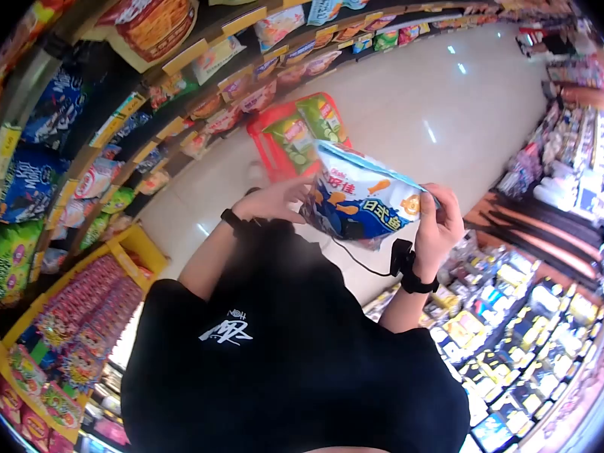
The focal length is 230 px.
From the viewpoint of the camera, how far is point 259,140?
40.85 inches

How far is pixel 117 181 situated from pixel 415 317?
0.832 meters

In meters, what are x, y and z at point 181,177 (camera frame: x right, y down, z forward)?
(-0.639, -0.261, 1.099)

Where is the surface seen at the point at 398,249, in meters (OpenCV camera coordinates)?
(0.163, 0.038, 0.367)

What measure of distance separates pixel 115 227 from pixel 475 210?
235.1 cm

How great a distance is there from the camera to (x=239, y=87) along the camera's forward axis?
66.5cm

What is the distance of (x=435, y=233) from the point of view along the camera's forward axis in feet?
0.884

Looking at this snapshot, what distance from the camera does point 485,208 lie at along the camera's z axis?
4.562 ft

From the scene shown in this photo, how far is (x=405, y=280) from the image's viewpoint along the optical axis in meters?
0.348

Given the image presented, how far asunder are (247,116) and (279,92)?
202 mm

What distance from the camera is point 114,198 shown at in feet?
2.088

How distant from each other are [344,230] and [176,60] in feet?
1.355

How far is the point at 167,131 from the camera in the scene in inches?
21.79

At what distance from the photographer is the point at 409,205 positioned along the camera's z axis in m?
0.279

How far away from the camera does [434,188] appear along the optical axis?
10.53 inches

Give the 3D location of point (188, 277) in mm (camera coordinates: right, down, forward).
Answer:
(-192, 85, 351)

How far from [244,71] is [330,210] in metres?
0.529

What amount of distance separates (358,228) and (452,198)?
0.480ft
